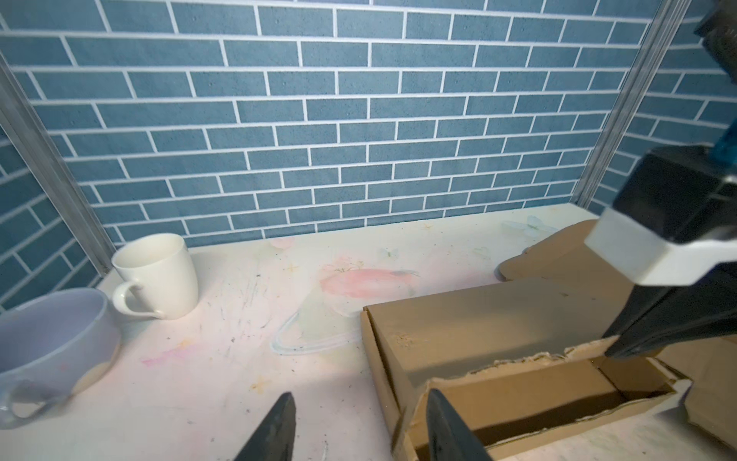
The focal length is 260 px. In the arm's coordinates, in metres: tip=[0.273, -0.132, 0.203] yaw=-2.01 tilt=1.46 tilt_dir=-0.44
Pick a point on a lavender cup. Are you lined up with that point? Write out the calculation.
Lavender cup: at (52, 335)
Spot straight below the gripper: below the picture
Error right in the picture ≈ -0.376 m
Error up in the picture ≈ 0.172 m
Picture right, in the arm's axes = (cos(yaw), sin(yaw)) = (cos(-2.01), sin(-2.01)) = (-0.425, -0.905)
Picture up, in the arm's axes = (-sin(yaw), cos(yaw)) = (0.905, -0.425)
Move = error right × picture right + error up × picture up = -0.376 × (-0.425, -0.905) + 0.172 × (0.905, -0.425) = (0.315, 0.267) m
New position = tip + move = (0.273, -0.132) + (0.315, 0.267) = (0.588, 0.135) m
Distance to move = √(0.315² + 0.267²) = 0.413 m
Lined up (within 0.02 m)? 0.413 ≥ 0.02, so no
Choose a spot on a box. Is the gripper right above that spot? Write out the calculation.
Box: at (498, 327)
Spot straight below the gripper: below the picture
Error right in the picture ≈ 0.155 m
Error up in the picture ≈ 0.136 m
Picture right, in the arm's axes = (cos(yaw), sin(yaw)) = (cos(-2.01), sin(-2.01)) = (-0.425, -0.905)
Picture up, in the arm's axes = (-sin(yaw), cos(yaw)) = (0.905, -0.425)
Move = error right × picture right + error up × picture up = 0.155 × (-0.425, -0.905) + 0.136 × (0.905, -0.425) = (0.057, -0.198) m
New position = tip + move = (0.273, -0.132) + (0.057, -0.198) = (0.330, -0.330) m
Distance to move = √(0.057² + (-0.198)²) = 0.206 m
Lined up (within 0.02 m)? 0.206 ≥ 0.02, so no
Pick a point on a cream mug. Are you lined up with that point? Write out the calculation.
Cream mug: at (159, 275)
Spot straight below the gripper: below the picture
Error right in the picture ≈ -0.254 m
Error up in the picture ≈ 0.222 m
Picture right, in the arm's axes = (cos(yaw), sin(yaw)) = (cos(-2.01), sin(-2.01)) = (-0.425, -0.905)
Picture up, in the arm's axes = (-sin(yaw), cos(yaw)) = (0.905, -0.425)
Move = error right × picture right + error up × picture up = -0.254 × (-0.425, -0.905) + 0.222 × (0.905, -0.425) = (0.309, 0.136) m
New position = tip + move = (0.273, -0.132) + (0.309, 0.136) = (0.582, 0.004) m
Distance to move = √(0.309² + 0.136²) = 0.338 m
Lined up (within 0.02 m)? 0.338 ≥ 0.02, so no
